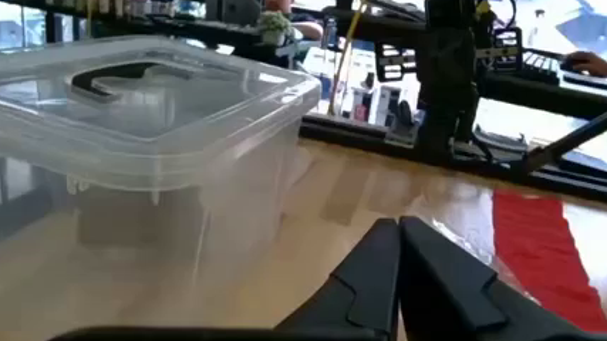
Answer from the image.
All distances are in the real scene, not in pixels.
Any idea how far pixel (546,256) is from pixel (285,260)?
282 millimeters.
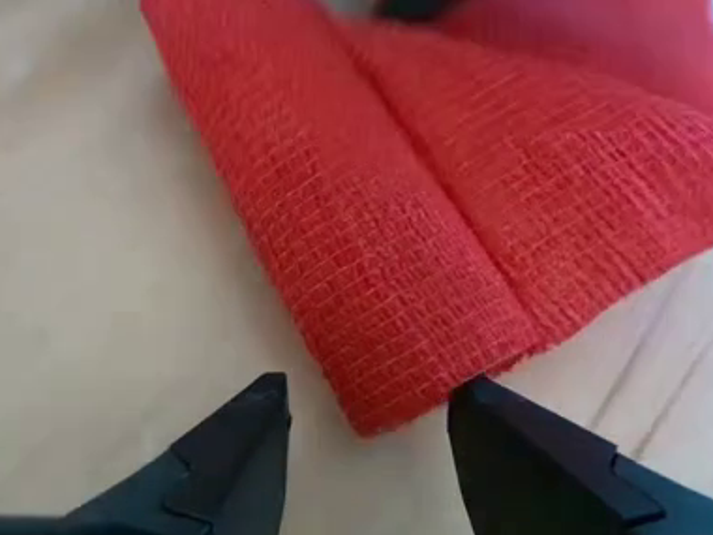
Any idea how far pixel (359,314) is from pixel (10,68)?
105 millimeters.
